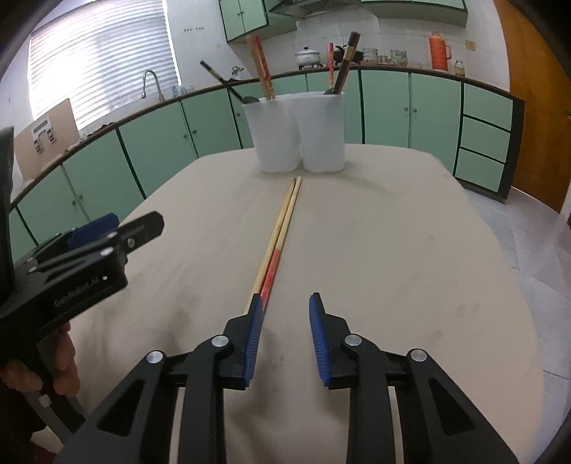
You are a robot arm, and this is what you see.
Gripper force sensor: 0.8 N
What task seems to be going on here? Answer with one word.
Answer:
Tidying
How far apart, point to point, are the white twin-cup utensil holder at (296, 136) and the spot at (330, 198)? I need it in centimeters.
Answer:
12.2 cm
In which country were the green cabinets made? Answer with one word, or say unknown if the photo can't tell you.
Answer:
Unknown
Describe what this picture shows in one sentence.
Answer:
Black gripper fingers reach over a pale table towards two thin sticks, with white cups of utensils and green kitchen cabinets behind and a hand holding a black device on the left.
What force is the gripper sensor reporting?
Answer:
The gripper sensor is reporting 0.8 N.
